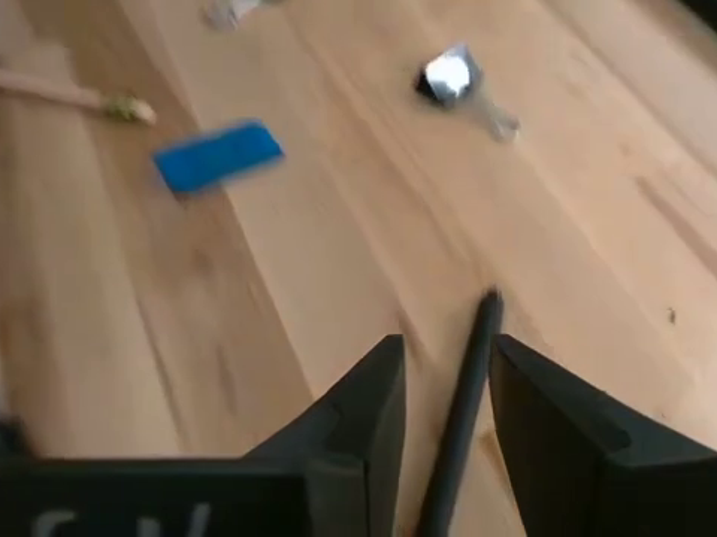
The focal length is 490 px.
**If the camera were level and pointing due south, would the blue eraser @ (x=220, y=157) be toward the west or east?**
East.

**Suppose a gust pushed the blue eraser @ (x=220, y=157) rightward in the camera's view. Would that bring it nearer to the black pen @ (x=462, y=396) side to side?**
Yes.

